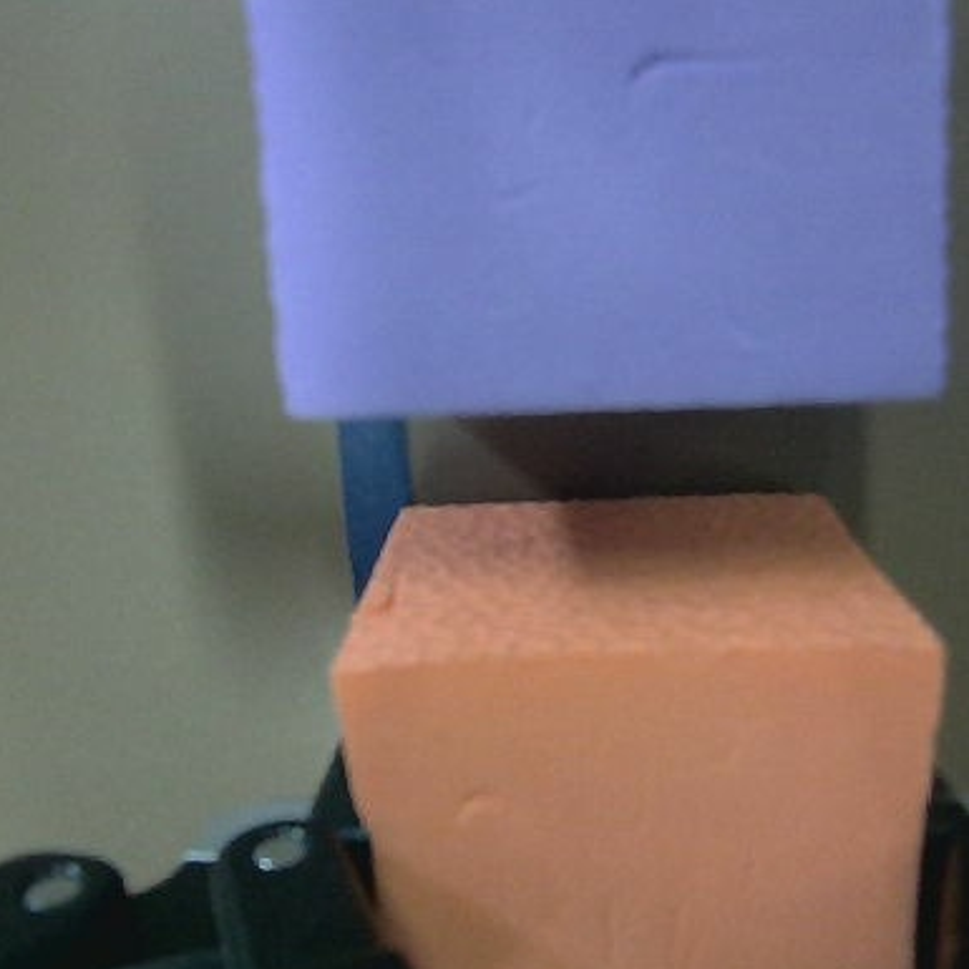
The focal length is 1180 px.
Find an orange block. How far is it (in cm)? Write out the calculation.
Position in the image: (640, 721)
Edges: (351, 777), (929, 777)
Apparent size = 929 - 351 = 578 px
Physical size ≈ 5.5 cm
Depth = focal length * physical size / apparent size = 1180 * 5.5 / 578 = 11.2 cm
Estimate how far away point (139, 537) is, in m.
0.177
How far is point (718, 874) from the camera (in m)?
0.113
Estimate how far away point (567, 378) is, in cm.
10.8
